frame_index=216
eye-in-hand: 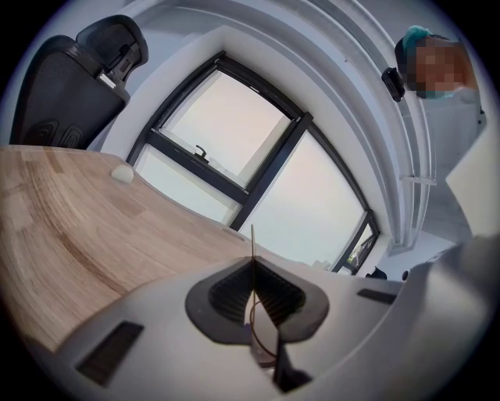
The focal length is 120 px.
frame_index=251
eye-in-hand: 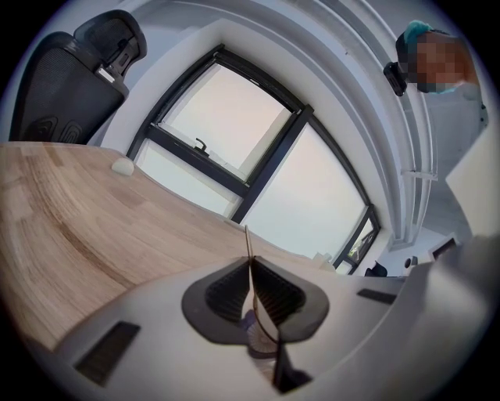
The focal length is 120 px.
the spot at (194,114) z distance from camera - 26.3 in
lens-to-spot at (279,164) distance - 35.5 in
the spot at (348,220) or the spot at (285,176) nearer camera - The spot at (285,176)
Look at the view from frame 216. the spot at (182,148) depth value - 26.7 in
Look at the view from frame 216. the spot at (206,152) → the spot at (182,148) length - 6.5 in
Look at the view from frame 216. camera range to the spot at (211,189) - 31.5 in
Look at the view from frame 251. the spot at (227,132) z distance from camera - 29.8 in
